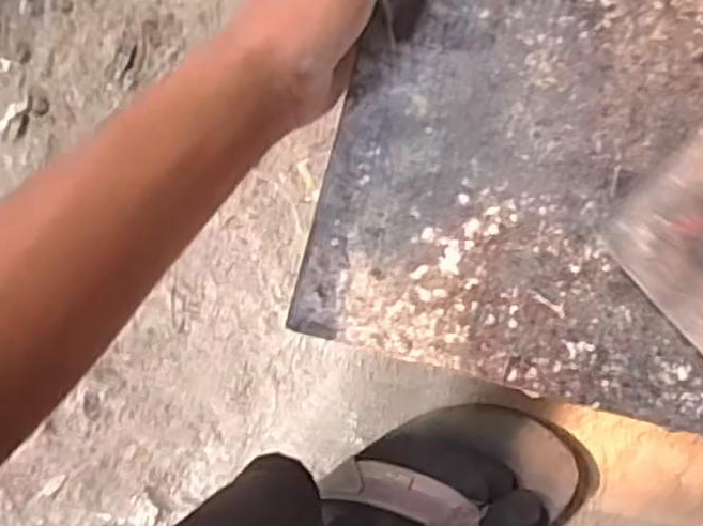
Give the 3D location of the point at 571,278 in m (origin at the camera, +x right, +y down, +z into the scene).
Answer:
(0.109, 0.008, 0.344)

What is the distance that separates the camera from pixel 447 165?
1.158ft

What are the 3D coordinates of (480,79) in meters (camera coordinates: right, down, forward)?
(0.065, -0.089, 0.351)

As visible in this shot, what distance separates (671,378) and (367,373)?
0.242 m

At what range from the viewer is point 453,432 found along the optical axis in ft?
1.638

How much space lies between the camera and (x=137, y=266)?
335 mm

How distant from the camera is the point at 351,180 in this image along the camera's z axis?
358mm

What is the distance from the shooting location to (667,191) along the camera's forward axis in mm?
331

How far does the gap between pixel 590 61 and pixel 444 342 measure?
15.6cm

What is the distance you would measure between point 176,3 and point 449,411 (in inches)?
13.30

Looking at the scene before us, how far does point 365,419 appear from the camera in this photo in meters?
0.533

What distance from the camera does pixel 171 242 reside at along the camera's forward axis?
1.132 feet

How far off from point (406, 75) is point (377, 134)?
0.032 metres

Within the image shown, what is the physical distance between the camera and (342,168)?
0.358 meters

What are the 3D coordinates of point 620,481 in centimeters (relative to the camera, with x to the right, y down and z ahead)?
(19.5, 16.0, 49.8)

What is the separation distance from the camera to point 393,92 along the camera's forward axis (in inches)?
14.04
